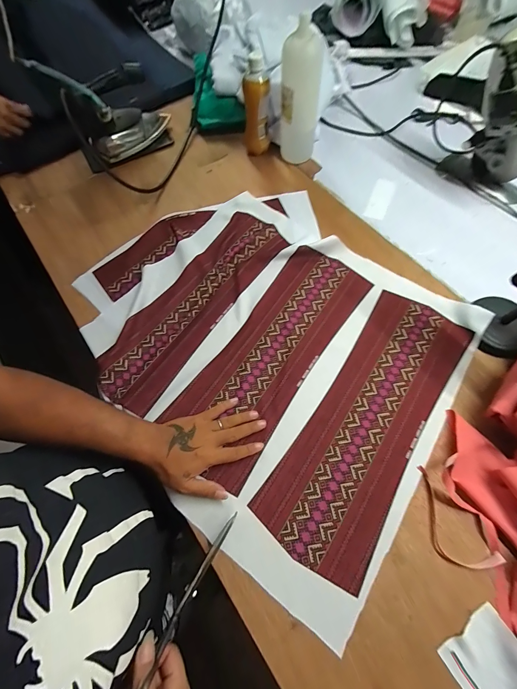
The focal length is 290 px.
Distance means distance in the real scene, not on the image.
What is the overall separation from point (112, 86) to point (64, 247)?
0.38 meters

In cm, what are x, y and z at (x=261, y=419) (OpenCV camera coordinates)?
(0.5, 11.9, 46.0)

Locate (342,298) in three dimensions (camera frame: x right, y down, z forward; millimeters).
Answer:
(160, -88, 556)

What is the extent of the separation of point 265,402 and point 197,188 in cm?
54.6

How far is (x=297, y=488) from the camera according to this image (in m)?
0.43

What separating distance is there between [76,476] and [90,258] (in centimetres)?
45.5

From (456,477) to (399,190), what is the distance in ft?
1.96

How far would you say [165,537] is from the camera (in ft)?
1.47

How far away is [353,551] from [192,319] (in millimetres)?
431

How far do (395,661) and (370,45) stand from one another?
54.49 inches

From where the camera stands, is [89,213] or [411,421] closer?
[411,421]

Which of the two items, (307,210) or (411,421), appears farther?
(307,210)

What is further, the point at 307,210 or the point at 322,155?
the point at 322,155

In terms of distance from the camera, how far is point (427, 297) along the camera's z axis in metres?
0.55

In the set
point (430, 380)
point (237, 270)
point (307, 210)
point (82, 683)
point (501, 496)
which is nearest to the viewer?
point (82, 683)

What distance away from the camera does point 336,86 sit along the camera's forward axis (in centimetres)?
75.9

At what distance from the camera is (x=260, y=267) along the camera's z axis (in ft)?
1.93

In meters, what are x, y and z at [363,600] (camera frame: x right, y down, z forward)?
(0.133, 0.324, 0.371)

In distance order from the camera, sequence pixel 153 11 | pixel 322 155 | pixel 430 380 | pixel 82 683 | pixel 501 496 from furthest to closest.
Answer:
pixel 153 11 → pixel 322 155 → pixel 430 380 → pixel 501 496 → pixel 82 683

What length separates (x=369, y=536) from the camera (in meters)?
0.40

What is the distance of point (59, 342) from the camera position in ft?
4.28

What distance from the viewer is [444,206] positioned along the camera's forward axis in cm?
65.2

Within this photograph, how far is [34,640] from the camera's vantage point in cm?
21.4
